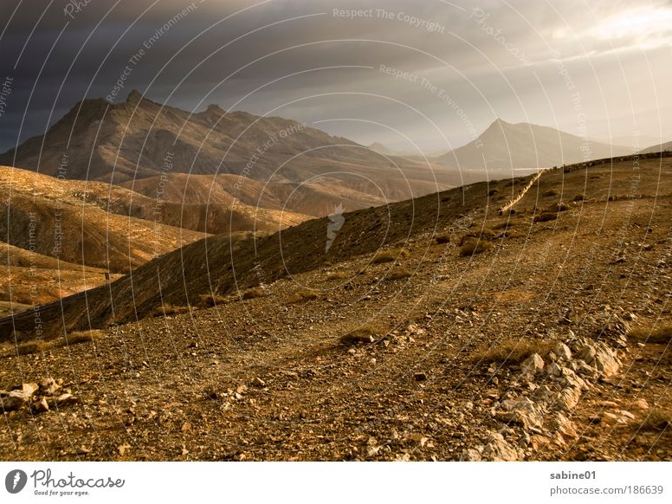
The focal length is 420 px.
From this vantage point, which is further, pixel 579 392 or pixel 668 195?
pixel 668 195

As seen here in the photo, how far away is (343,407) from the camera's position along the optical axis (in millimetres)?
8672

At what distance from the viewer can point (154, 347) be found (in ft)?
43.4

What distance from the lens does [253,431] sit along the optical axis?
26.6 feet

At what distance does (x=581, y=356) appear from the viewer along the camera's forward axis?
998cm

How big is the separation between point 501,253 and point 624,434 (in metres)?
13.7

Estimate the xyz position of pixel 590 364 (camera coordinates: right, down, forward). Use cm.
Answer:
(584, 258, 971)

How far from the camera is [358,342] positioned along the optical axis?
1209 centimetres

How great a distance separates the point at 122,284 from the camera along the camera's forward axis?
66.6m

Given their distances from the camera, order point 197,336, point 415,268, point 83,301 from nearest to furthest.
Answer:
point 197,336
point 415,268
point 83,301

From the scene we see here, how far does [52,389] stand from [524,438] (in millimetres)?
10268

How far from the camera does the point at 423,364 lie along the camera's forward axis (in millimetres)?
10517

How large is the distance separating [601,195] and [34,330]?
73291mm

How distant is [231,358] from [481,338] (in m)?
7.02

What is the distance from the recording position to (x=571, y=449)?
7.39 m

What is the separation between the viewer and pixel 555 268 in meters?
17.2

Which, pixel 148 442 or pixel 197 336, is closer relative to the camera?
pixel 148 442

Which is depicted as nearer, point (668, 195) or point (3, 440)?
point (3, 440)

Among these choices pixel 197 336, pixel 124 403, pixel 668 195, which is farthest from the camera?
pixel 668 195

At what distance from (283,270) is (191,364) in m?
20.4

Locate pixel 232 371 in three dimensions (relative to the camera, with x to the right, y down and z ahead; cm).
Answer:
(-271, 312, 1103)

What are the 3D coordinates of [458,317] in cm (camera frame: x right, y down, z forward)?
(387, 207, 1334)

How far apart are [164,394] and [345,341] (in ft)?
16.4
